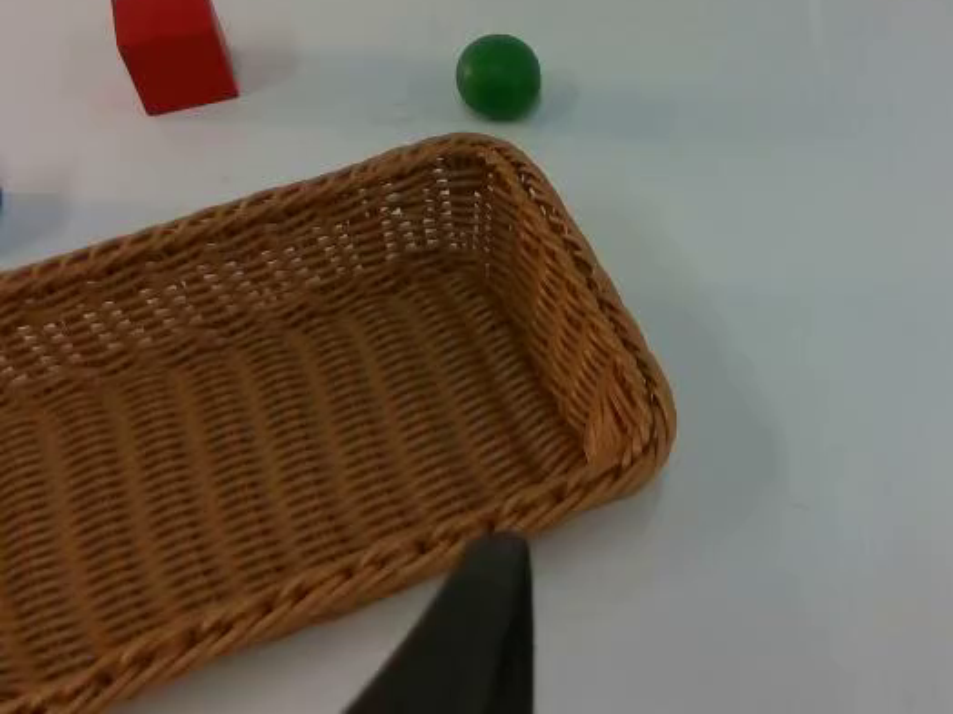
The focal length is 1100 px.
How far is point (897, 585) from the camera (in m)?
0.415
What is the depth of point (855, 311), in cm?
50.1
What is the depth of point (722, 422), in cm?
46.4
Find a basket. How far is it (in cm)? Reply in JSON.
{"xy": [601, 315], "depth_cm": 42.0}
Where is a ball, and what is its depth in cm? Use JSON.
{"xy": [495, 77], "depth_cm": 57.2}
